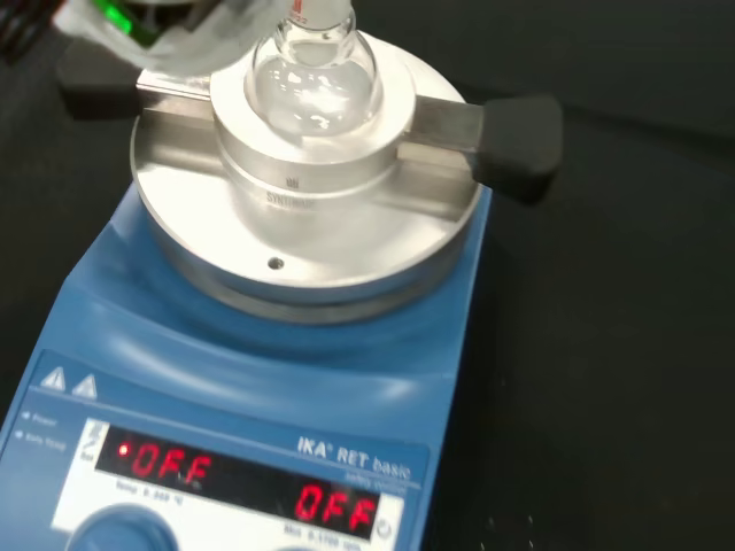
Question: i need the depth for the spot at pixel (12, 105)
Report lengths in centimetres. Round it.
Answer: It's 40 cm away.

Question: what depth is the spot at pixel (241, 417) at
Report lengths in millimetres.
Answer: Close to 260 mm.

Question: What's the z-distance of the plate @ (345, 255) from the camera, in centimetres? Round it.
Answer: Approximately 26 cm.

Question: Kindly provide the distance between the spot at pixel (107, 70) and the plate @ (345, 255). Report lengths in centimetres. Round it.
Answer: Around 12 cm.

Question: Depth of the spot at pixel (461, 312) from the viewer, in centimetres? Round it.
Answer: Roughly 28 cm.

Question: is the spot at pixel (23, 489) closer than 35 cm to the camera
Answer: Yes.

